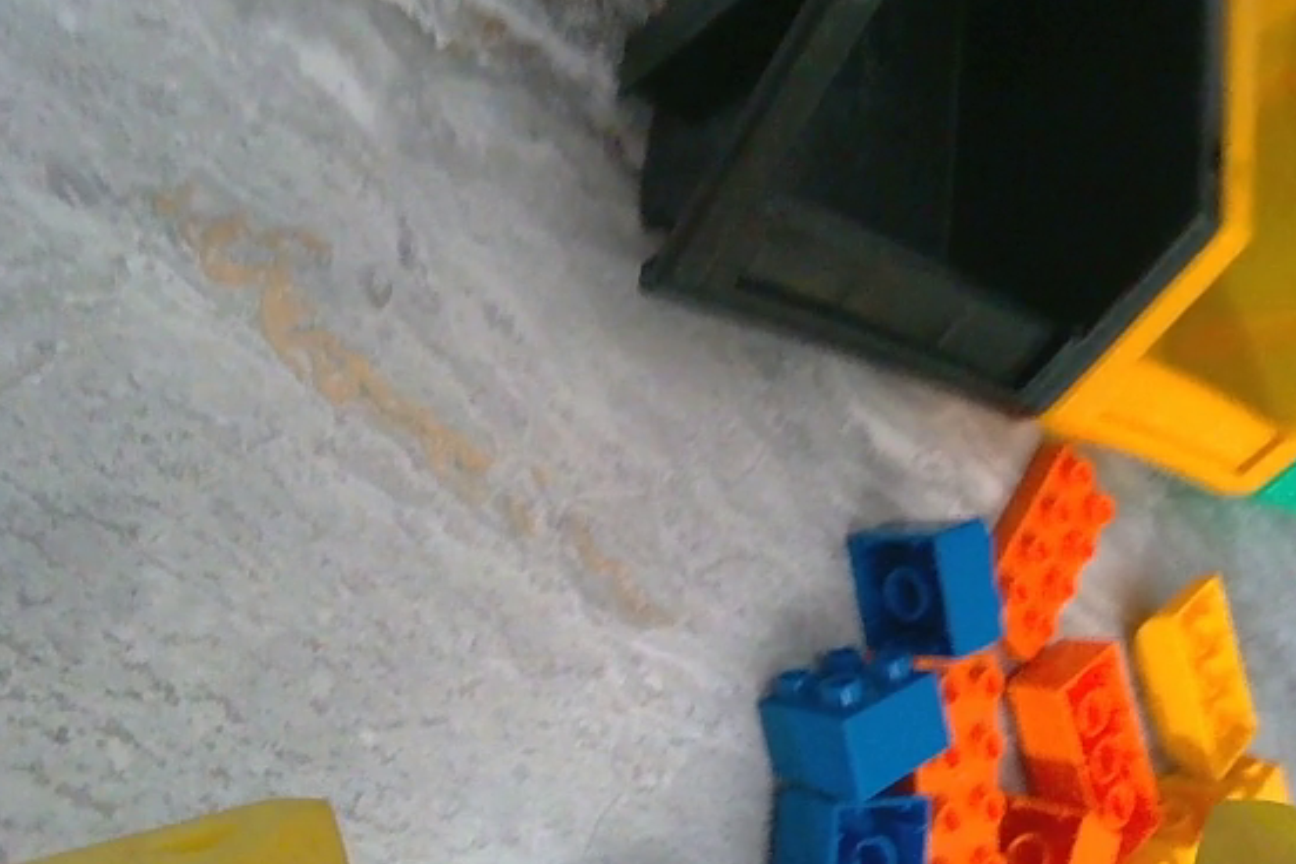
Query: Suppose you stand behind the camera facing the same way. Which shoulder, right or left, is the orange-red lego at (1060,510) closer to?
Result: Right.
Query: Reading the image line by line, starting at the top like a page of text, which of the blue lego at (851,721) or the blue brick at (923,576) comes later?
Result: The blue lego.
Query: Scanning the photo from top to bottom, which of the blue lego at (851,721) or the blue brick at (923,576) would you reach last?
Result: The blue lego.
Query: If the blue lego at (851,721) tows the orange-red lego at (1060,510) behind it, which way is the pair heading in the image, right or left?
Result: Left.
